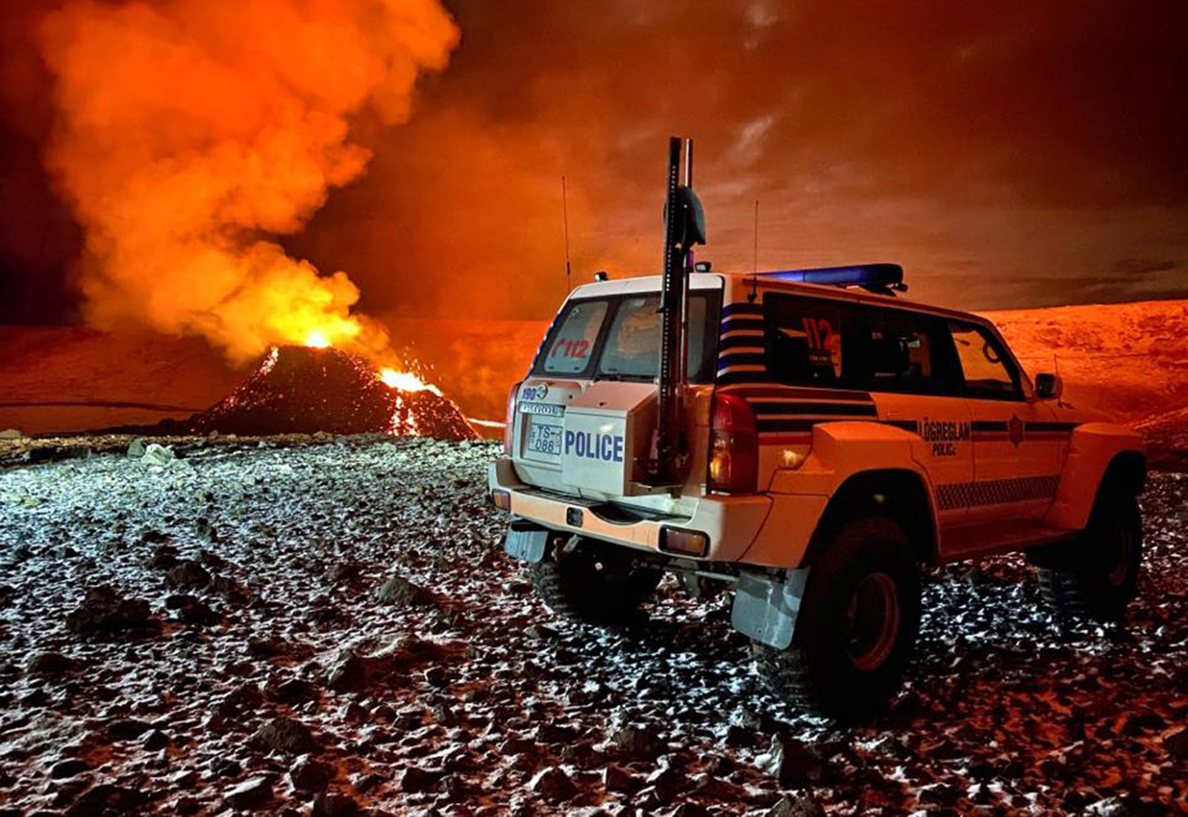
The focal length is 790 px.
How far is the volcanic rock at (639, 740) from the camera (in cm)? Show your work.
Opposite edges: (610, 739), (663, 745)
Physical size ≈ 24.2 cm
Size in pixels = √((663 - 610)² + (745 - 739)²) = 53 px
Distance = focal length · physical size / size in pixels = 790 · 24.2 / 53 = 360.7 cm
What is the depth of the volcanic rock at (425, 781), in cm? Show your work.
Opposite edges: (401, 776), (438, 783)
Physical size ≈ 15.5 cm
Size in pixels = √((438 - 401)² + (783 - 776)²) = 38 px
Distance = focal length · physical size / size in pixels = 790 · 15.5 / 38 = 322.2 cm
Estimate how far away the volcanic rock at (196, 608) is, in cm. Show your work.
Opposite edges: (169, 596), (212, 625)
Physical size ≈ 35.0 cm
Size in pixels = √((212 - 169)² + (625 - 596)²) = 52 px
Distance = focal length · physical size / size in pixels = 790 · 35.0 / 52 = 531.7 cm
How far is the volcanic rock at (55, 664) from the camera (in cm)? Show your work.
Opposite edges: (27, 664), (78, 665)
Physical size ≈ 27.8 cm
Size in pixels = √((78 - 27)² + (665 - 664)²) = 51 px
Distance = focal length · physical size / size in pixels = 790 · 27.8 / 51 = 430.6 cm
